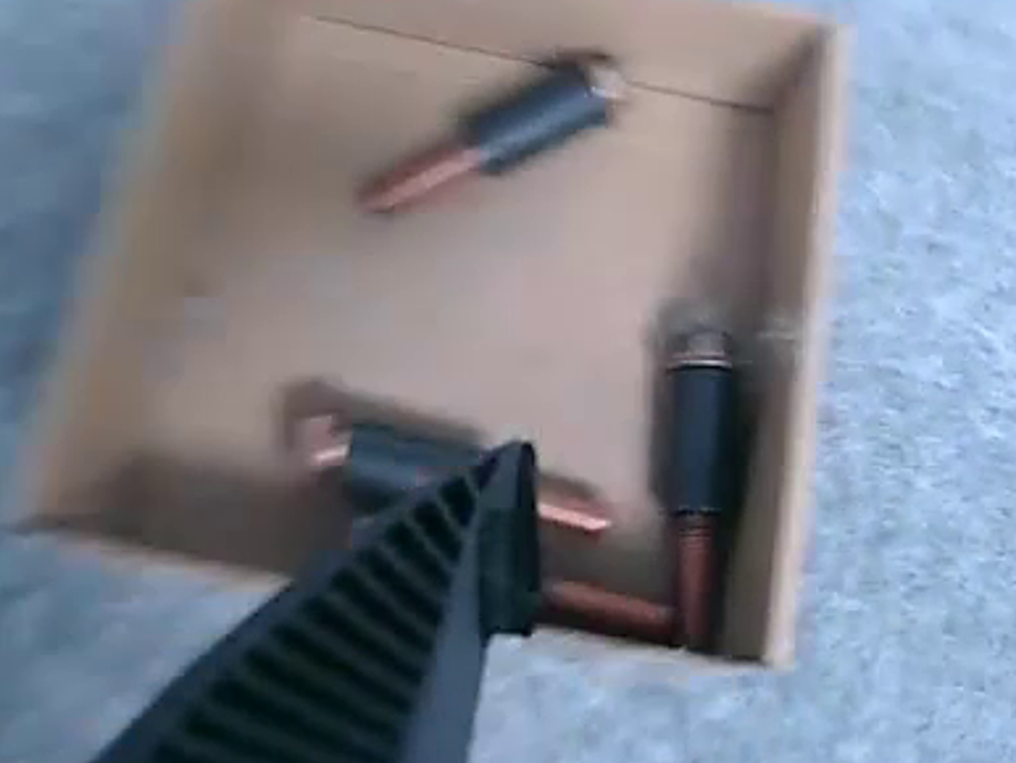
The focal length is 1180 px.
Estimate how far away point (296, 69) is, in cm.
31.1
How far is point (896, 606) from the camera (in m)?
0.286
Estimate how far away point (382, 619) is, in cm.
9.8
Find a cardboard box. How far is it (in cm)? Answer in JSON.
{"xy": [496, 309], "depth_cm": 29.7}
